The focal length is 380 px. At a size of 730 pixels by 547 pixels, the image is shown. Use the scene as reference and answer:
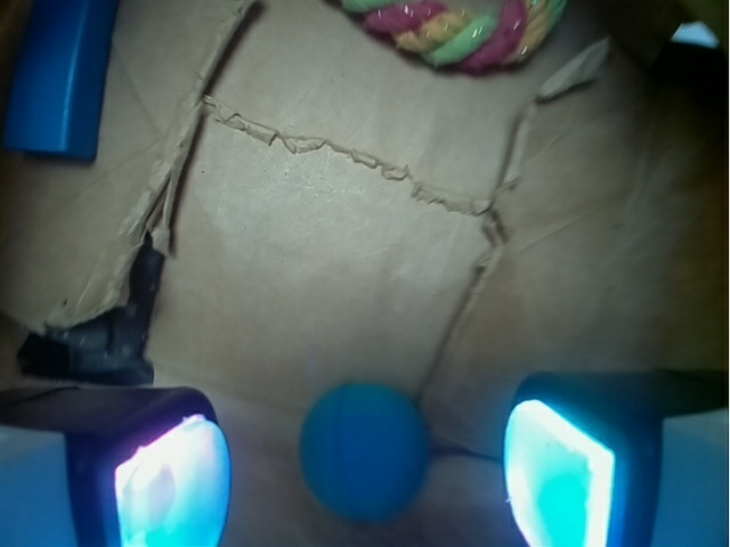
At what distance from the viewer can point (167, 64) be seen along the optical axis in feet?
0.41

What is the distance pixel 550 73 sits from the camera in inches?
4.95

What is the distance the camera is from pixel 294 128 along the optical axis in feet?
0.42

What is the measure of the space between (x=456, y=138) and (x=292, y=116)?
57mm

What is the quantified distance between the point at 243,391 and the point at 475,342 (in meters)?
0.09

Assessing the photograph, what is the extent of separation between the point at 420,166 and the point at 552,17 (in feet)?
0.21

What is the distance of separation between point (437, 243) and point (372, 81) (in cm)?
6.0

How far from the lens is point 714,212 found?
0.384 feet

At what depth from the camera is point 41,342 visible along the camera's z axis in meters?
0.13

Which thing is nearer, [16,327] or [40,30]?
[40,30]

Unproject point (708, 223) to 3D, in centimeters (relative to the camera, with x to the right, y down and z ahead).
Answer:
(12.5, -1.9, 11.8)

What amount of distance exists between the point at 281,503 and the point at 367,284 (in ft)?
0.30

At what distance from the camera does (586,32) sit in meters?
0.12

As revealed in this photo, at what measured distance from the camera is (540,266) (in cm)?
13.3

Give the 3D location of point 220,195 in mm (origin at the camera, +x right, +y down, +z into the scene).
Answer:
(-44, -29, 130)

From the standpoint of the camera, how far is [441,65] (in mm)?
126

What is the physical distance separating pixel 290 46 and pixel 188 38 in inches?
1.39

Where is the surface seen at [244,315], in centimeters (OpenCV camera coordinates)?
(-3.7, 1.3, 13.5)

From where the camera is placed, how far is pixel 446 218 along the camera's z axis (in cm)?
13.1
